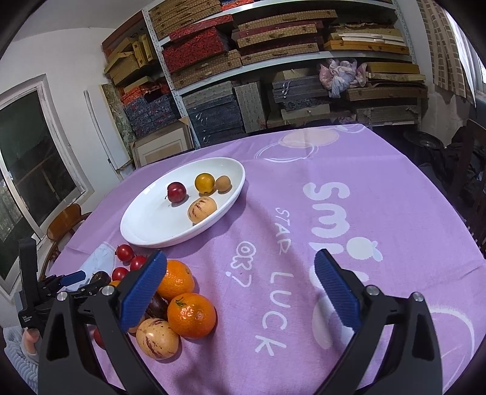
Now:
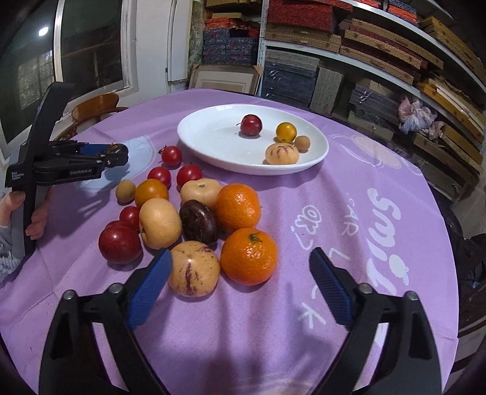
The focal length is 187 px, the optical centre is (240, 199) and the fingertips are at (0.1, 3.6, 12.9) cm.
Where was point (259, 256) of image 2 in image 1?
[189, 315]
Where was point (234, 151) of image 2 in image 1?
[168, 226]
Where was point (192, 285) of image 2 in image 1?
[155, 351]
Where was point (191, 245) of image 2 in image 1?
[145, 323]
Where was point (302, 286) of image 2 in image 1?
[251, 321]
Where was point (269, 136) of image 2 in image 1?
[196, 193]
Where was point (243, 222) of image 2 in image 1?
[175, 292]
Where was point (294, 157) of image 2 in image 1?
[209, 208]
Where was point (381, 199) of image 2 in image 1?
[320, 188]
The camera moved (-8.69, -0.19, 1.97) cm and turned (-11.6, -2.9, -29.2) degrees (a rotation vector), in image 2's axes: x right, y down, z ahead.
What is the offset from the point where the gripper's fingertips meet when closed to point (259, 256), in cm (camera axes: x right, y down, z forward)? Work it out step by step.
Match in image 1: (189, 315)
Lens distortion: too large to triangulate
Estimated depth: about 13.2 cm
Right of the camera = (x - centre x) * depth / focal length = (259 - 240) * 13.2 / 187 = 1.3 cm
Down from the camera = (y - centre y) * depth / focal length = (256 - 199) * 13.2 / 187 = 4.0 cm
From the fingertips = (right, down, depth) - fingertips = (1.3, 4.0, 13.2) - (0.1, 3.6, 12.9) = (1.2, 0.4, 0.3) cm
Between the fingers? yes
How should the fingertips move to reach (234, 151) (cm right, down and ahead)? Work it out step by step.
Match in image 1: (168, 226)
Lens distortion: too large to triangulate
Estimated depth: about 28.6 cm
Right of the camera: about -1.0 cm
Down from the camera: about -7.5 cm
From the fingertips = (right, down, depth) - fingertips = (-1.0, -7.5, 28.6) - (0.1, 3.6, 12.9) = (-1.1, -11.1, 15.7) cm
Between the fingers? no
